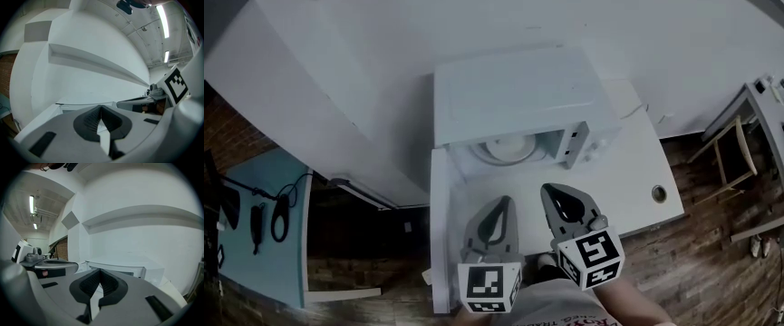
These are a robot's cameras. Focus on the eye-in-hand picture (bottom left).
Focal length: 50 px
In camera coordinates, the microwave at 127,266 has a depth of 0.202 m.
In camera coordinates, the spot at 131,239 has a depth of 0.476 m.
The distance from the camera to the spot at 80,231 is 0.618 m.
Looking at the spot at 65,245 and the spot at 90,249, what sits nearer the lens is the spot at 90,249.
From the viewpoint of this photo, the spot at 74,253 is 0.648 m away.
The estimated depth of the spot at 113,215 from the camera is 0.500 m.
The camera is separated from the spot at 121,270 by 0.212 m.
